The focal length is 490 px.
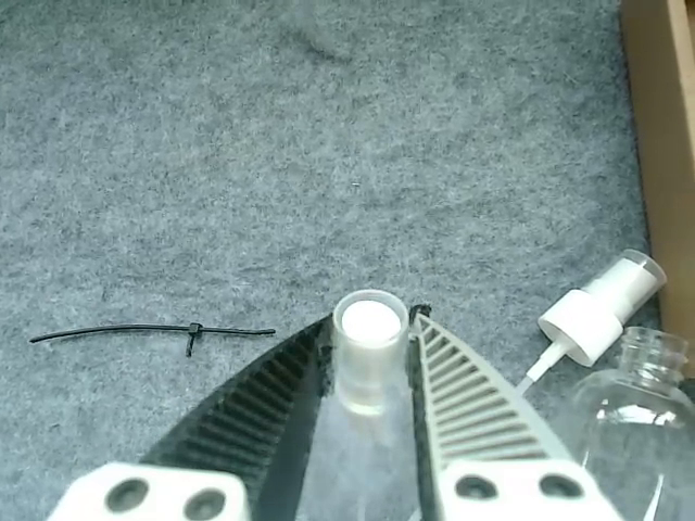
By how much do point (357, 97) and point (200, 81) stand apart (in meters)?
0.076

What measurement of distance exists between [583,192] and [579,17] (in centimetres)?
7.7

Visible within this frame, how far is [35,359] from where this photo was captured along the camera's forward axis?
0.218 meters

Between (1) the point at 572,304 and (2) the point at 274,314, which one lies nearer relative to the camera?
(1) the point at 572,304

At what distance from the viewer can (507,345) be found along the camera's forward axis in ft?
0.617

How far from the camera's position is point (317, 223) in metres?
0.208

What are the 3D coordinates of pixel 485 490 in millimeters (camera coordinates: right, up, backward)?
(21, -35, -75)

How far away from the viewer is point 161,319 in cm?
21.2

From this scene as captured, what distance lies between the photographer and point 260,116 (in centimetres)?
22.2

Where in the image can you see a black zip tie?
(194, 328)

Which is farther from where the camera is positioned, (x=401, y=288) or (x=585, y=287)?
(x=401, y=288)

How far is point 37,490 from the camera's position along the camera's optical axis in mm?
207

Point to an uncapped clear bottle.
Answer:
(641, 407)

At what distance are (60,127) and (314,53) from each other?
12.8 centimetres

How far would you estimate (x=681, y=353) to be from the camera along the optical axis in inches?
6.19

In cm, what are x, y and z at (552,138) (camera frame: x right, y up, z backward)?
(8.3, 4.9, -19.9)

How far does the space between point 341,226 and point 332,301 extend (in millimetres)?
32

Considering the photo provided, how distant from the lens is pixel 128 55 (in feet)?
0.784

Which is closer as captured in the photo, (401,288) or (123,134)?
(401,288)
